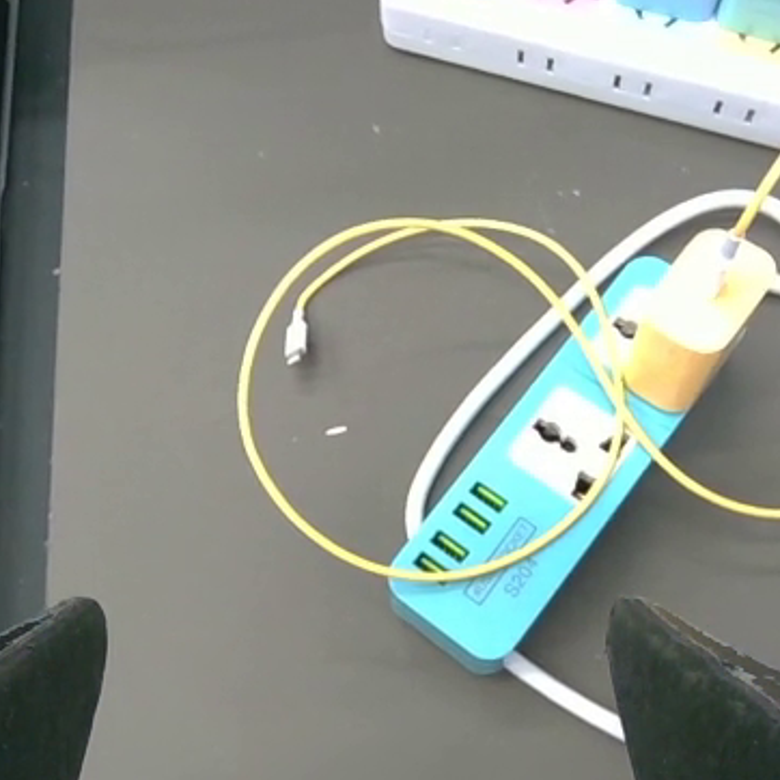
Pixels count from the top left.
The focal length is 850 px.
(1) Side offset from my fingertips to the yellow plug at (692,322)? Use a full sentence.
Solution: Seen from the wrist camera, the yellow plug at (692,322) is offset from the fingertips by 9.9 cm right.
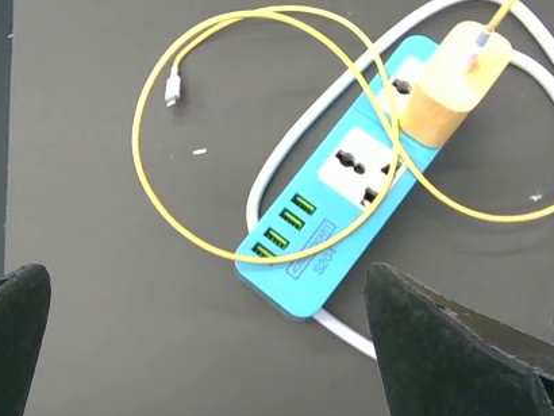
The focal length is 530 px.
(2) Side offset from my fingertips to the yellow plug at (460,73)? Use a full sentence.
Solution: Seen from the wrist camera, the yellow plug at (460,73) is offset from the fingertips by 10.7 cm right.
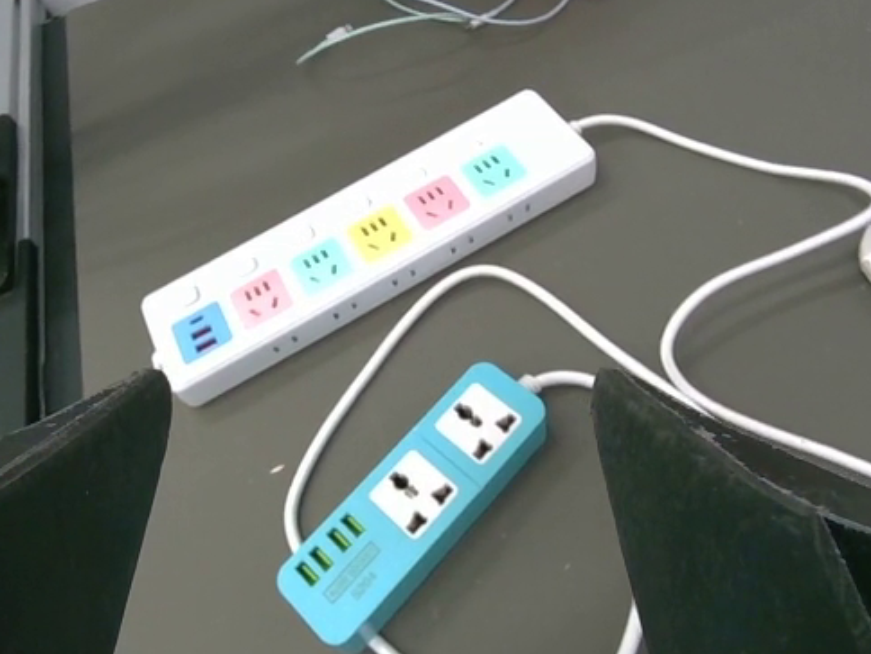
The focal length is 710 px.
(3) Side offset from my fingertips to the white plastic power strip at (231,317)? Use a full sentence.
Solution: Seen from the wrist camera, the white plastic power strip at (231,317) is offset from the fingertips by 9.9 cm left.
